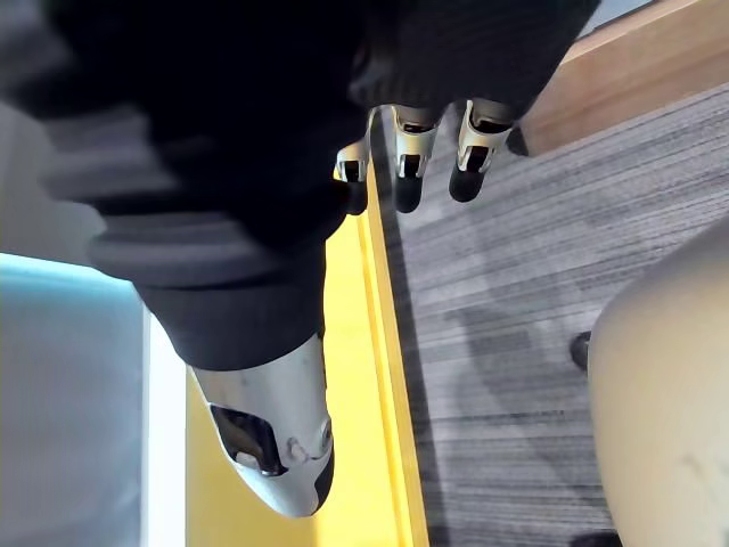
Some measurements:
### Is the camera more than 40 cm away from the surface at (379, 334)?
Yep

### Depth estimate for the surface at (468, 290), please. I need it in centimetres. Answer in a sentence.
The distance from the camera to the surface at (468, 290) comes out to 64.1 cm.

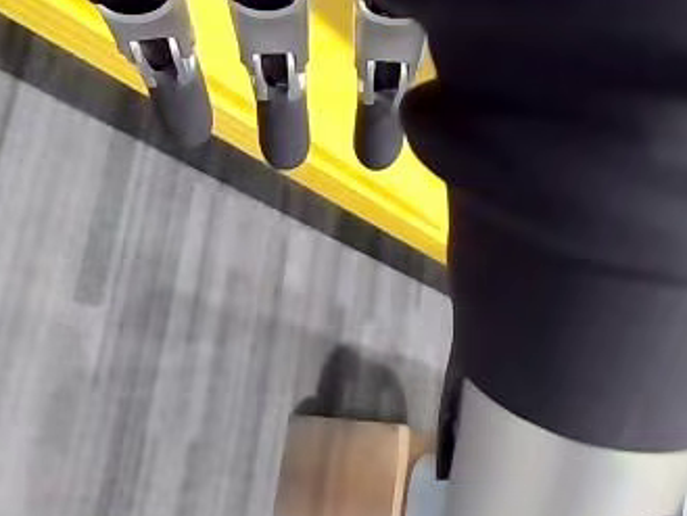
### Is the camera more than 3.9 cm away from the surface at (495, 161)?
Yep

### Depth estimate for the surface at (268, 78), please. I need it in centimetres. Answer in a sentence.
The distance from the camera to the surface at (268, 78) comes out to 16.4 cm.

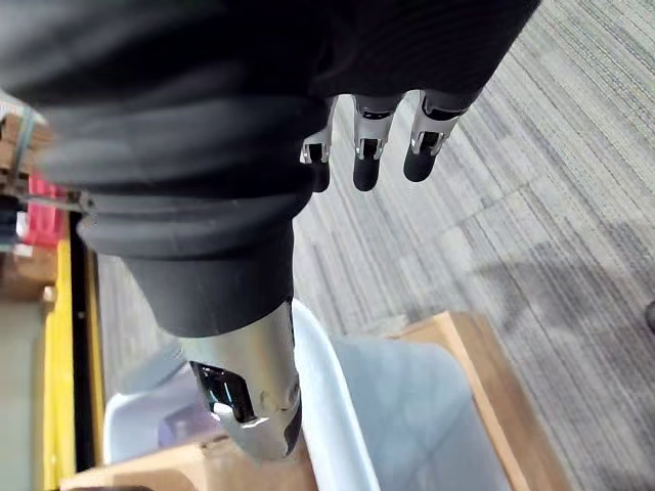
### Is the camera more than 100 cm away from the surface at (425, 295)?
Nope

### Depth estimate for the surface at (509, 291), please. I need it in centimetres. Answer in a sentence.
The distance from the camera to the surface at (509, 291) comes out to 53.4 cm.

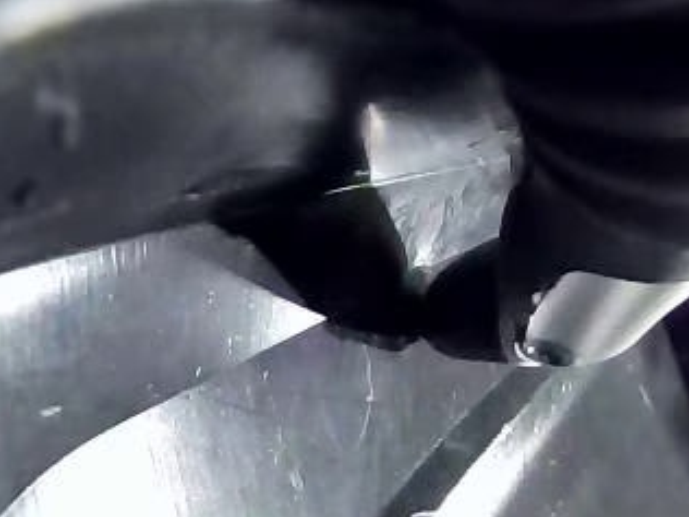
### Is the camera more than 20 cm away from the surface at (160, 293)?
Nope

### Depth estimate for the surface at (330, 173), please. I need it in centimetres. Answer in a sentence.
The distance from the camera to the surface at (330, 173) comes out to 9.3 cm.

